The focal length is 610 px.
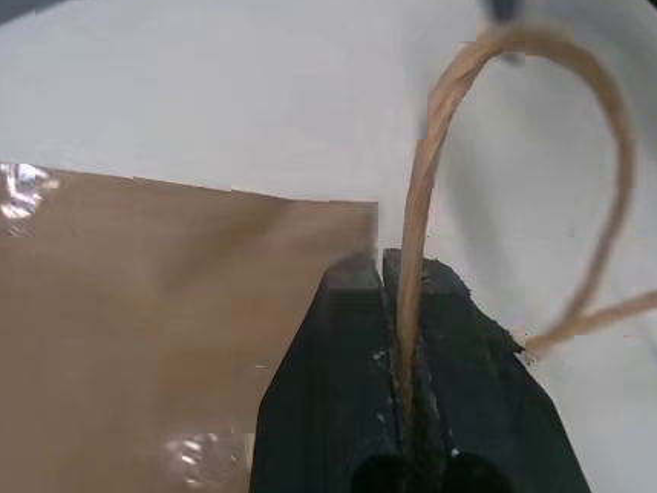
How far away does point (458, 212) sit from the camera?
205mm

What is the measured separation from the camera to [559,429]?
2.46 inches

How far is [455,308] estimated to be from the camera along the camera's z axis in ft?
0.238

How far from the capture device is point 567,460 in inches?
2.38

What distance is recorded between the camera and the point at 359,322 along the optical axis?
71 mm

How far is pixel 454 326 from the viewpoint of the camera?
0.070 m

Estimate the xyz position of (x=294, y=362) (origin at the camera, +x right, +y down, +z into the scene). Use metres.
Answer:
(-0.004, 0.013, 0.069)

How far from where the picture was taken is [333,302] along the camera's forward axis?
0.244 feet

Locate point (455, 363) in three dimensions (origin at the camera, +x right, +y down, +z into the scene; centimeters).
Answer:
(1.4, 1.3, 6.6)

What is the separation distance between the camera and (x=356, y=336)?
70 mm

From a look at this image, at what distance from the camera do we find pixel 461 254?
19.5 centimetres
